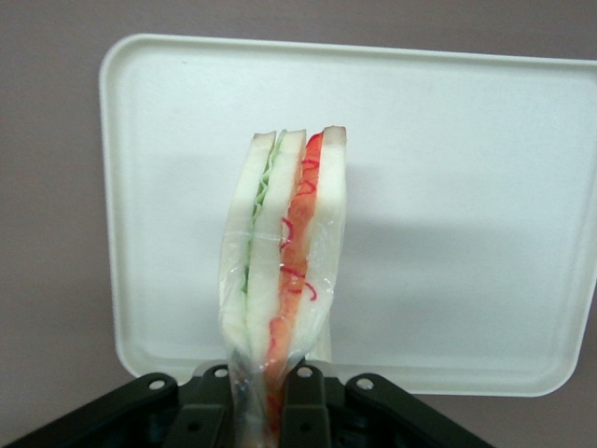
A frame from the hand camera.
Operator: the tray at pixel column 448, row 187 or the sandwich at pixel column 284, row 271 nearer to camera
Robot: The sandwich.
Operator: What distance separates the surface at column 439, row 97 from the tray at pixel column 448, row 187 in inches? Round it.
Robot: 3 inches.
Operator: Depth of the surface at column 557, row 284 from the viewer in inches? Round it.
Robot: 12 inches.
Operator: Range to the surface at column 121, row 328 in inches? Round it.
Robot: 11 inches.
